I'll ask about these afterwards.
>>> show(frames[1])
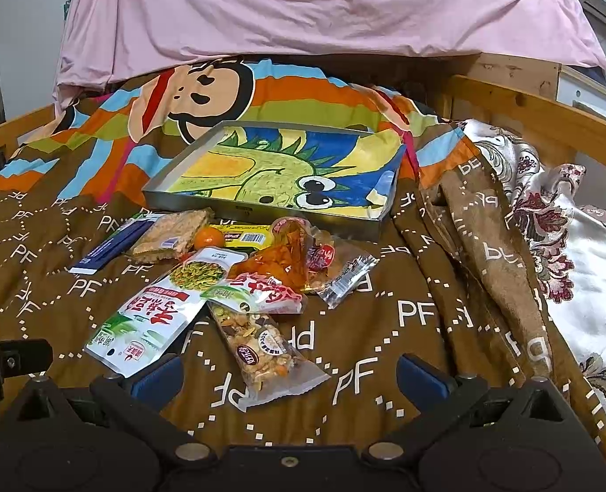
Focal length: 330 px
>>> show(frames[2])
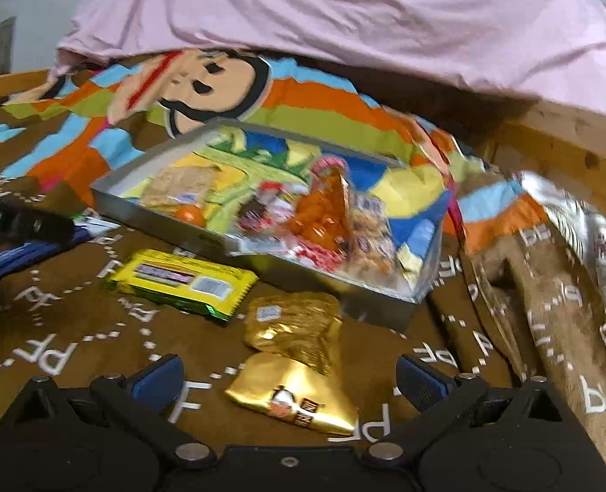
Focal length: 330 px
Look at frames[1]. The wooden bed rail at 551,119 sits 0.359 m from the camera.
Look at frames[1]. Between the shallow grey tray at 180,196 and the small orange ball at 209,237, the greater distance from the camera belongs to the shallow grey tray.
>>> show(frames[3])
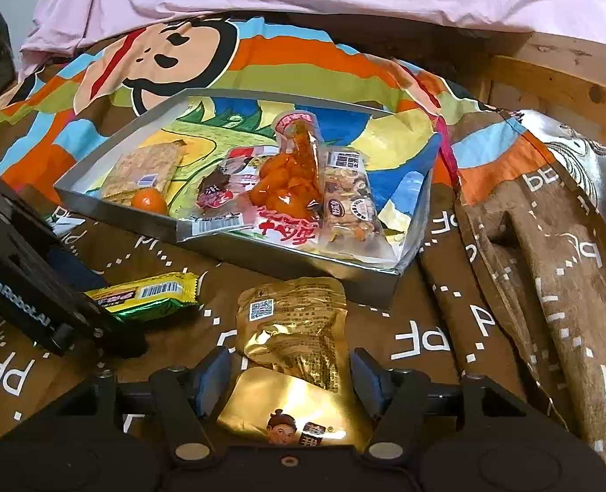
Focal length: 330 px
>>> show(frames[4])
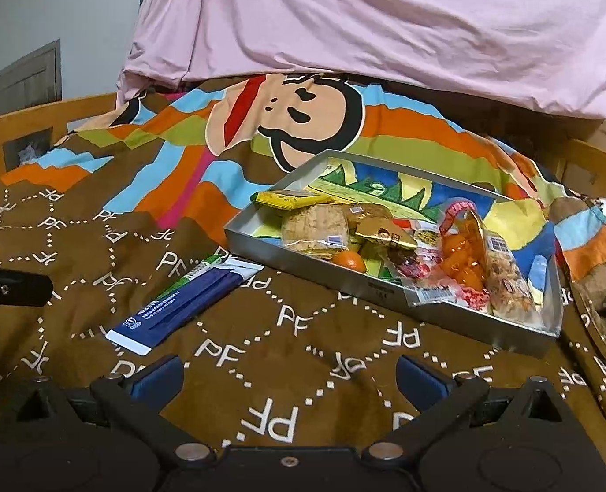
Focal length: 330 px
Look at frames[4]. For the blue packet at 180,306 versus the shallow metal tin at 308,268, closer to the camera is the blue packet.
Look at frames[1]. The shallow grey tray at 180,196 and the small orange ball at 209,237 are 0.128 m apart.
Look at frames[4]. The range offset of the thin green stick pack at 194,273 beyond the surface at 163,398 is 0.209 m.
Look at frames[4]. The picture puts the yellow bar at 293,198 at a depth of 0.374 m.
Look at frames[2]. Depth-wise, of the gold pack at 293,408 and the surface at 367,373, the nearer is the gold pack at 293,408.
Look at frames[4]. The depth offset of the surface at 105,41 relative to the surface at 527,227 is 0.577 m.
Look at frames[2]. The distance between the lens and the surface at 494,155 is 0.607 m.
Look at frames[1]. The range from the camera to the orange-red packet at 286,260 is 0.285 m.
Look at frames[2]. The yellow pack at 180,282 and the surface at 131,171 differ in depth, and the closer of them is the yellow pack at 180,282.
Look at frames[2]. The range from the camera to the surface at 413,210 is 0.370 m.
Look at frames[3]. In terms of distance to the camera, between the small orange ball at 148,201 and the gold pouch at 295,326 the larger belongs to the small orange ball.
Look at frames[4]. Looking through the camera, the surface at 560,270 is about 0.305 m away.
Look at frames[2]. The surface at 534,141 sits 0.449 m from the camera.
